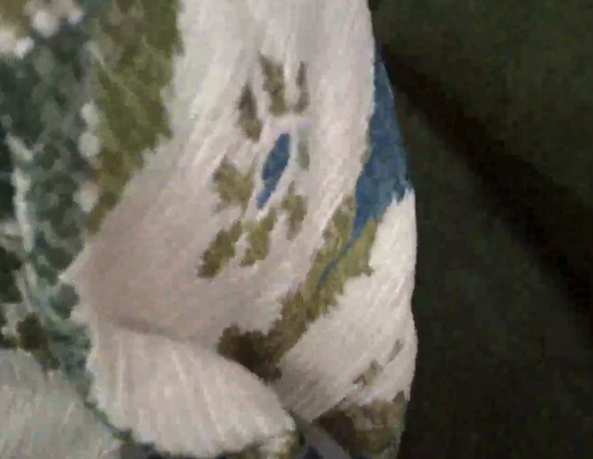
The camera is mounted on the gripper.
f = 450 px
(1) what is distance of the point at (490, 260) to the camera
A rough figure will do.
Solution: 8 in from the camera.
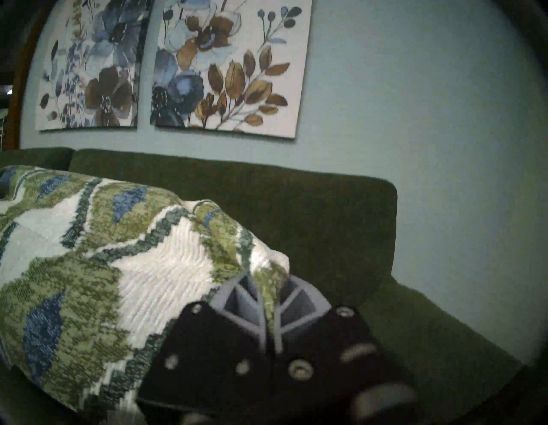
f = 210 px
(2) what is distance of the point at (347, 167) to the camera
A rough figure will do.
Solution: 32 in from the camera.
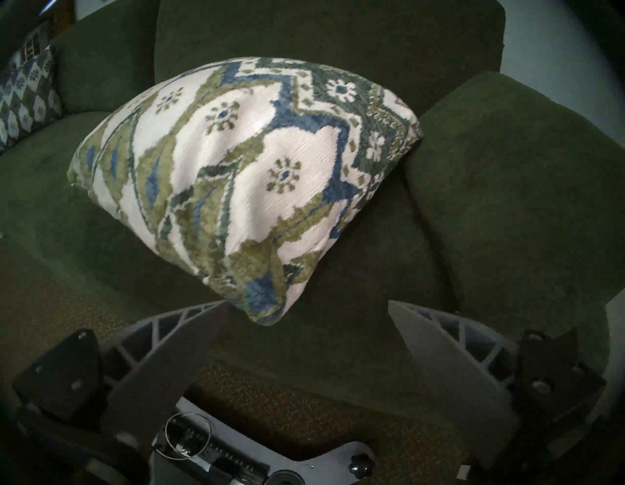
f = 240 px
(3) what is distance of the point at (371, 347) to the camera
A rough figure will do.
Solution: 12 in from the camera.
